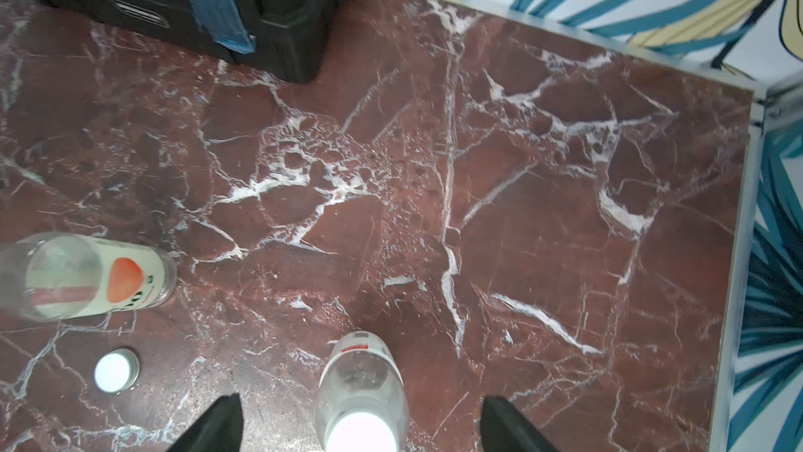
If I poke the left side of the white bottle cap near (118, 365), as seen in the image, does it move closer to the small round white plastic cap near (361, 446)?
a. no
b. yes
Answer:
b
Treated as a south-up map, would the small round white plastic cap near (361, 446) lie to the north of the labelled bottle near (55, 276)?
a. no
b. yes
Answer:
b
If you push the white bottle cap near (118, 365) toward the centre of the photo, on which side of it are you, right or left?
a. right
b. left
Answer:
b
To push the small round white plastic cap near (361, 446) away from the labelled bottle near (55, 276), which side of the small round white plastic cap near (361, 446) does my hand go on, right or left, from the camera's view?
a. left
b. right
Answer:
a
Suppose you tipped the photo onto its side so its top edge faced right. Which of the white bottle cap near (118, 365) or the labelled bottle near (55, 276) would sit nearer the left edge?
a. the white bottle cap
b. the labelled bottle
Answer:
a
